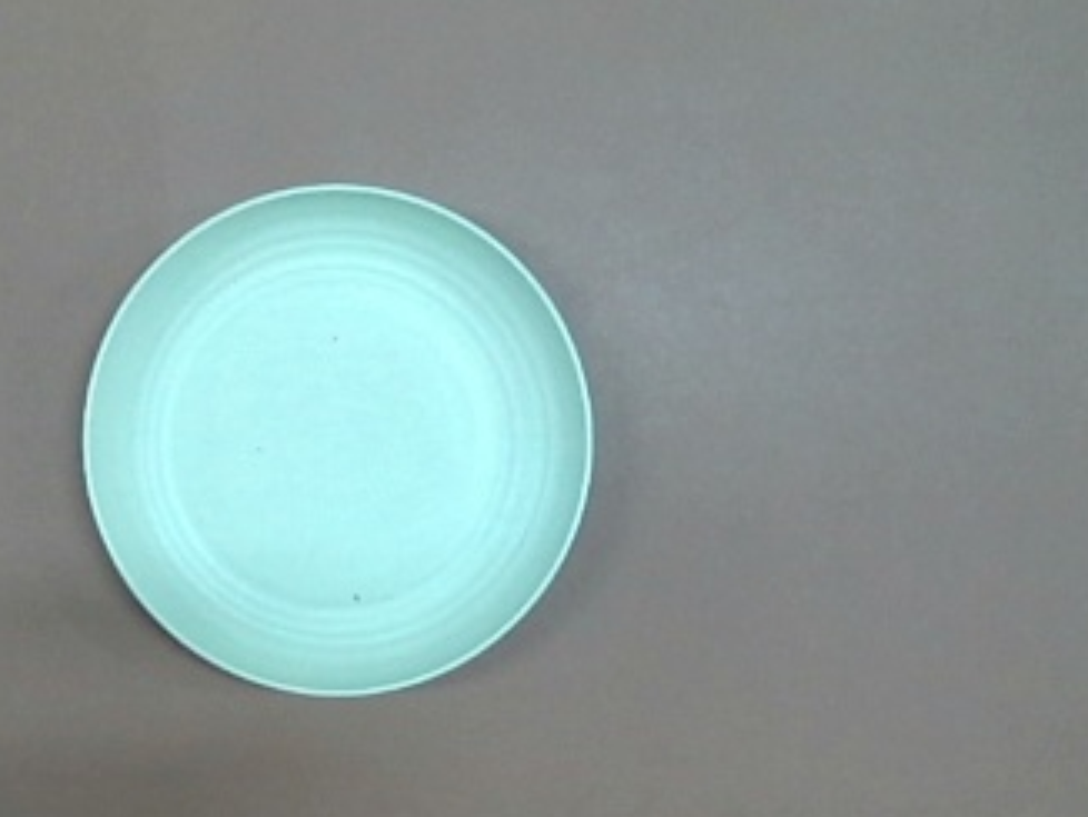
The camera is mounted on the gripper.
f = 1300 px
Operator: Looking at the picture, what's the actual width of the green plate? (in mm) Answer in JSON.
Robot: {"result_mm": 223}
